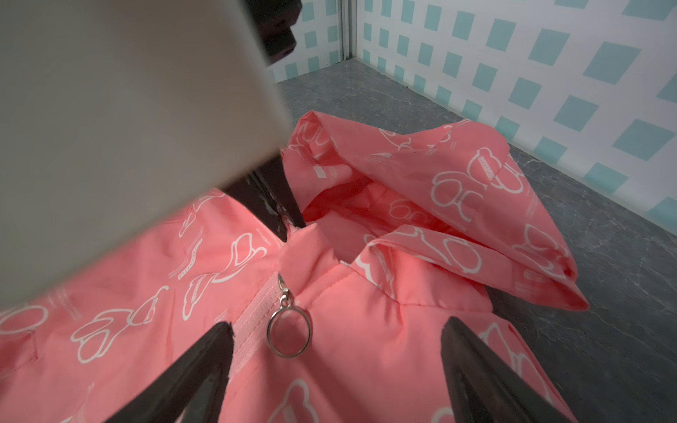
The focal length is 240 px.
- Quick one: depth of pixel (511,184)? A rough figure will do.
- Estimated at 0.21 m.
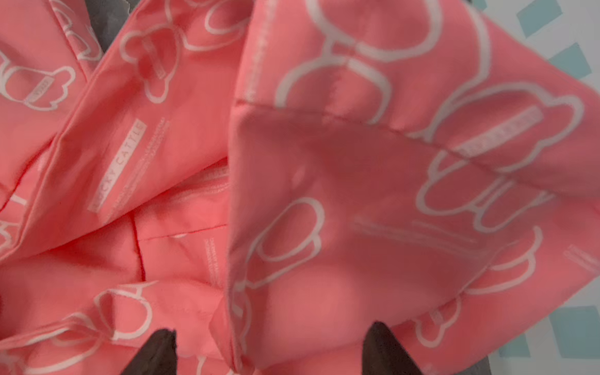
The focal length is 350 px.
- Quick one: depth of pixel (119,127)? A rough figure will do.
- Estimated at 0.14 m.
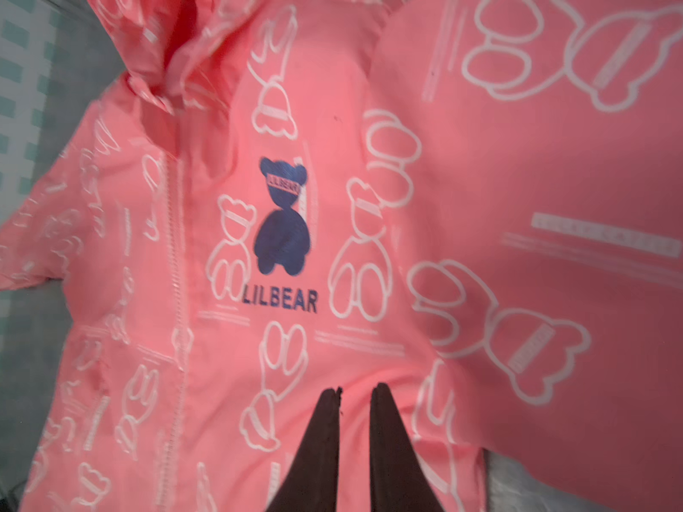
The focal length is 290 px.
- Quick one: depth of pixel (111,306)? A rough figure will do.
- Estimated at 0.28 m.
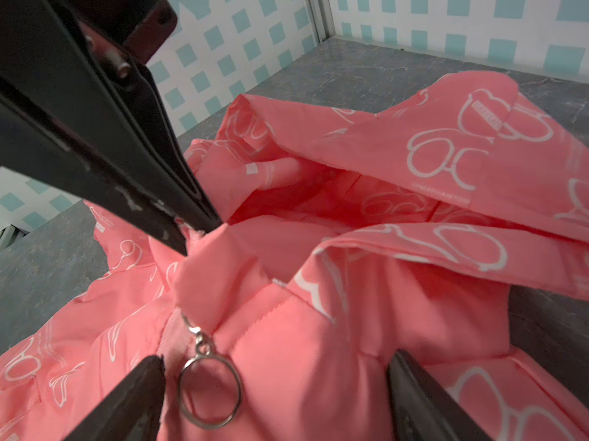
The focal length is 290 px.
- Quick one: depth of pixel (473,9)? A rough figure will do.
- Estimated at 0.35 m.
